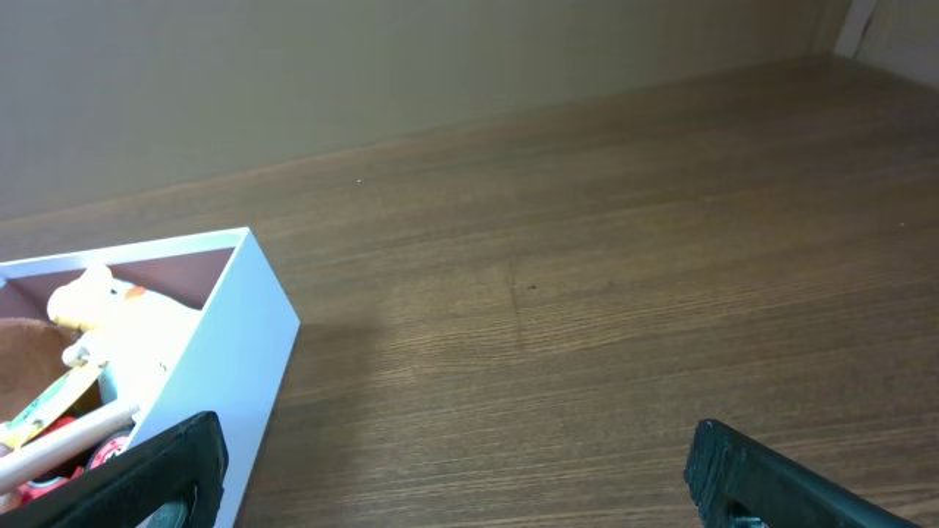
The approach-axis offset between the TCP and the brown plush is 0.165 m.
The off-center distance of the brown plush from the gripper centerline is 0.260 m to the left.
